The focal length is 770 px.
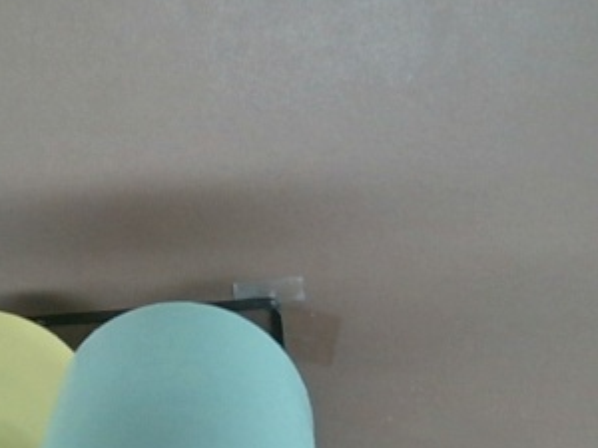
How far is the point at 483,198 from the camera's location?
33.7 cm

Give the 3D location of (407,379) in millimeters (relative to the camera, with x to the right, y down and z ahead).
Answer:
(48, 70, 348)

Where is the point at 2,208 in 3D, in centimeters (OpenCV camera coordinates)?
(-12.7, -0.7, 32.2)

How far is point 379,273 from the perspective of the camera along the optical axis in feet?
1.113

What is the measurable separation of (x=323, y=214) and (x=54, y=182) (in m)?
0.115

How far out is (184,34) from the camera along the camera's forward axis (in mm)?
318

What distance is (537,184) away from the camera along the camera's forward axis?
0.338 meters

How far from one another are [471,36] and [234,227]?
12.3cm

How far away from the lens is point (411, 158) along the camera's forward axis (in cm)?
33.3

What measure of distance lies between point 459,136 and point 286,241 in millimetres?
84

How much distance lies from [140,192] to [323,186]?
0.078 metres

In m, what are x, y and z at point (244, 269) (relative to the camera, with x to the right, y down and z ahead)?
(-0.024, 0.020, 0.334)

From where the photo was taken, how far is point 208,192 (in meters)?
0.328

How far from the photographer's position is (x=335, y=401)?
34.7cm

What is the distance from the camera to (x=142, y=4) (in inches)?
12.38

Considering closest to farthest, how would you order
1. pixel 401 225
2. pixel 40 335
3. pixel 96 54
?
pixel 40 335 → pixel 96 54 → pixel 401 225

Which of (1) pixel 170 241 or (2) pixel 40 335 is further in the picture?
(1) pixel 170 241

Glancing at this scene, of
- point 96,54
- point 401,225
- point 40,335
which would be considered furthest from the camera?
point 401,225

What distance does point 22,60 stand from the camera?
31.4cm

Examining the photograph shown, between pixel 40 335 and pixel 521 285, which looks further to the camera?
pixel 521 285

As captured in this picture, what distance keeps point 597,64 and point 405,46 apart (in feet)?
0.256

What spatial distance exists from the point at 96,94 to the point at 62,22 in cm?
3.1

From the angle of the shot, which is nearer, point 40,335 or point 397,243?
point 40,335
